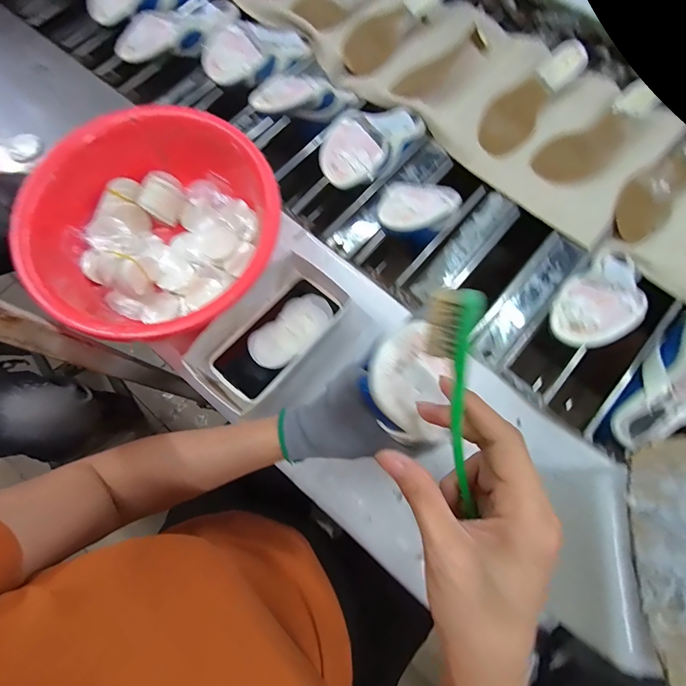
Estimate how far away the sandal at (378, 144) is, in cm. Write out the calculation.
Edge pixels: (327, 181), (417, 116)
Real span ≈ 17.0 cm
Span in pixels = sqrt((417 - 327)^2 + (181 - 116)^2) = 111 px
Focal length ≈ 370 px
Distance from the camera = focal length * real span / span in pixels = 370 * 17.0 / 111 = 56.7 cm
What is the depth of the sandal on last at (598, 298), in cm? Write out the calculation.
Edge pixels: (553, 336), (634, 263)
Real span ≈ 14.3 cm
Span in pixels = sqrt((634 - 553)^2 + (336 - 263)^2) = 109 px
Distance from the camera = focal length * real span / span in pixels = 370 * 14.3 / 109 = 48.5 cm
